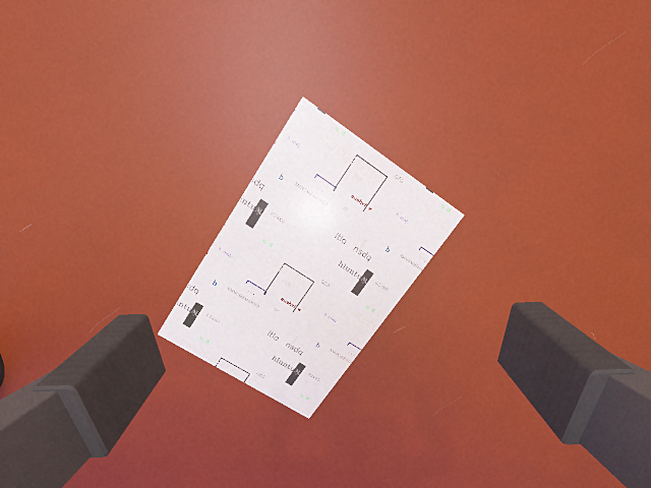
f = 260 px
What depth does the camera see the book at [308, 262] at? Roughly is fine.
It's roughly 0.23 metres from the lens.
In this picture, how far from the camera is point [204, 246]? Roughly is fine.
The depth is 0.24 metres.
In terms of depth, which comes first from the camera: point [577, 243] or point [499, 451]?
I'd say point [577, 243].
